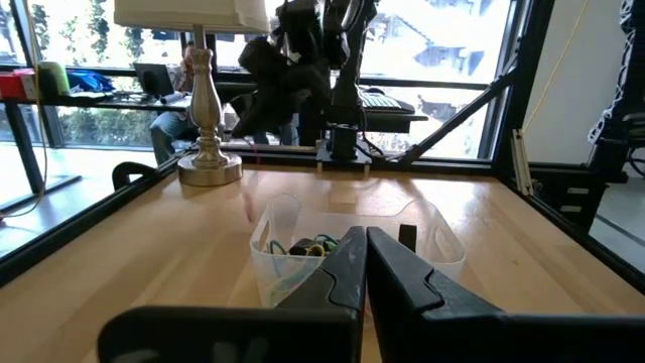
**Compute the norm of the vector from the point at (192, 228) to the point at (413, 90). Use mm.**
2275 millimeters.

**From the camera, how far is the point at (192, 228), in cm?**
46.9 centimeters.

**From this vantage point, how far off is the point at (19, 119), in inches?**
71.8 inches.

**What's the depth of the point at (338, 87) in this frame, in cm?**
66.3 centimeters.

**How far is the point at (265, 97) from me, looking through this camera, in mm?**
440 millimeters.

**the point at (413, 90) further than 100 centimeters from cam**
Yes.

